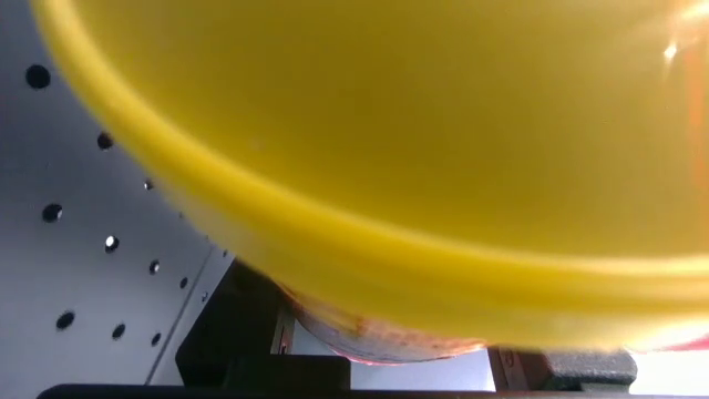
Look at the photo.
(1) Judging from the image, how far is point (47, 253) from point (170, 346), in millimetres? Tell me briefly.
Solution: Going straight from point (47, 253) to point (170, 346) covers 83 mm.
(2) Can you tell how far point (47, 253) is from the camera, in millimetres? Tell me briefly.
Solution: Point (47, 253) has a depth from the camera of 95 mm.
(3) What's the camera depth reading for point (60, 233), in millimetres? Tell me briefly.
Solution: Seen from the camera, point (60, 233) lies at a depth of 97 mm.
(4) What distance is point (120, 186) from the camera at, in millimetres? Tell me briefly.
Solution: Point (120, 186) has a depth from the camera of 113 mm.
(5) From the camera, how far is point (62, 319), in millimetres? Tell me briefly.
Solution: From where the picture was taken, point (62, 319) is about 104 mm away.
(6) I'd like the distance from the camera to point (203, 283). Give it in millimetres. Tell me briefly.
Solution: The z-distance from the camera to point (203, 283) is 176 mm.
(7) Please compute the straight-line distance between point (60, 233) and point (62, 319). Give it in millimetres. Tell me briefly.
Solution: The Euclidean distance from point (60, 233) to point (62, 319) measures 27 mm.
